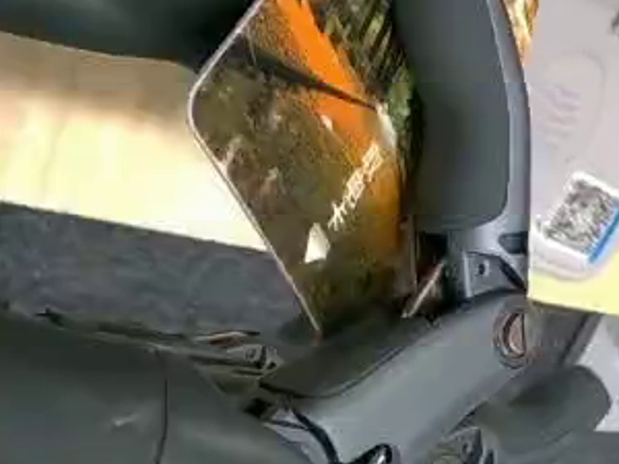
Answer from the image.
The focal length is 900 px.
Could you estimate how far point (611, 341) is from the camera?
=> Approximately 1481mm.
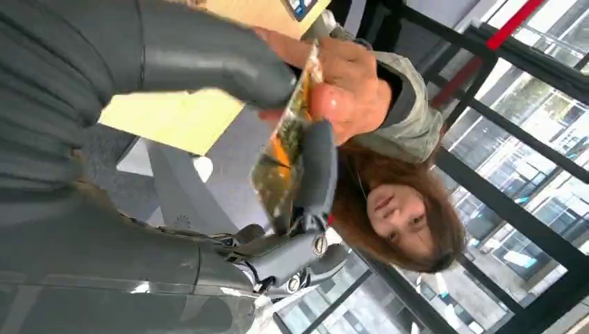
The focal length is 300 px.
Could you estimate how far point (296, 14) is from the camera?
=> Approximately 594mm.
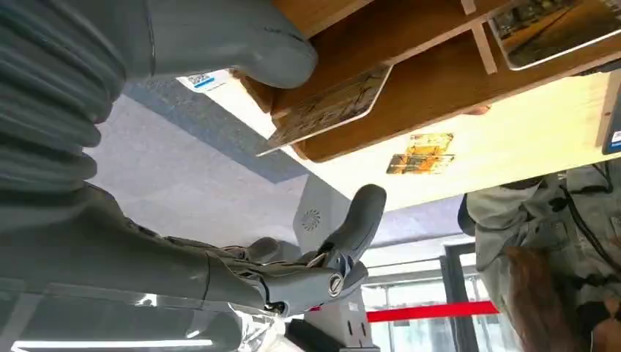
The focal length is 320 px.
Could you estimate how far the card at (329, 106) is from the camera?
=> Approximately 135mm.
